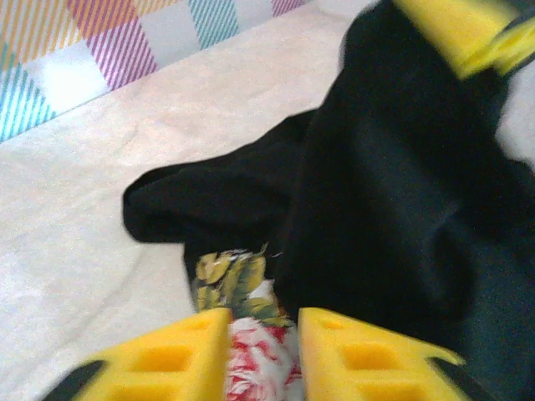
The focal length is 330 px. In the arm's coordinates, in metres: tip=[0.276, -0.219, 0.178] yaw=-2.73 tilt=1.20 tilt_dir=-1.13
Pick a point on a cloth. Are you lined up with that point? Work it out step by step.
Cloth: pixel (389, 204)
Going straight down, the gripper lands: below the picture
Gap right in the picture ~ 0.045 m
Gap up in the picture ~ 0.039 m
Picture right, in the arm's axes = (cos(yaw), sin(yaw)) = (cos(-2.73), sin(-2.73)) = (-0.916, -0.400)
Picture up, in the arm's axes = (-sin(yaw), cos(yaw)) = (0.400, -0.916)
Move = gap right * picture right + gap up * picture up = 0.045 * (-0.916, -0.400) + 0.039 * (0.400, -0.916) = (-0.026, -0.054) m
Target = tip + move = (0.276, -0.219) + (-0.026, -0.054) = (0.250, -0.273) m
Length of the move = sqrt((-0.026)**2 + (-0.054)**2) = 0.060 m
Lined up (within 0.02 m)? 0.060 >= 0.02, so no
